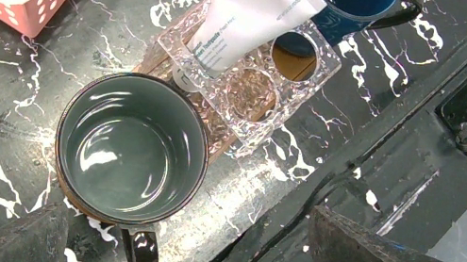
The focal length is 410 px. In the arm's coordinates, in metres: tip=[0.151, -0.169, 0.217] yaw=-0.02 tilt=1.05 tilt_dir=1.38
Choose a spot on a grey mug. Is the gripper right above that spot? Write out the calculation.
Grey mug: at (132, 160)
Spot straight below the gripper: (144, 218)
Error right in the image ≈ 0.004 m
Error up in the image ≈ 0.046 m
Image right, in the arm's axes = (cos(yaw), sin(yaw)) = (cos(-0.02), sin(-0.02)) = (1.000, -0.020)
Image up, in the arm's axes = (-sin(yaw), cos(yaw)) = (0.020, 1.000)
Move = error right × image right + error up × image up = 0.004 × (1.000, -0.020) + 0.046 × (0.020, 1.000) = (0.005, 0.046) m
Target = tip + move = (0.151, -0.169) + (0.005, 0.046) = (0.156, -0.123) m
Distance to move = √(0.005² + 0.046²) = 0.046 m
Lined up (within 0.02 m)? 0.046 ≥ 0.02, so no
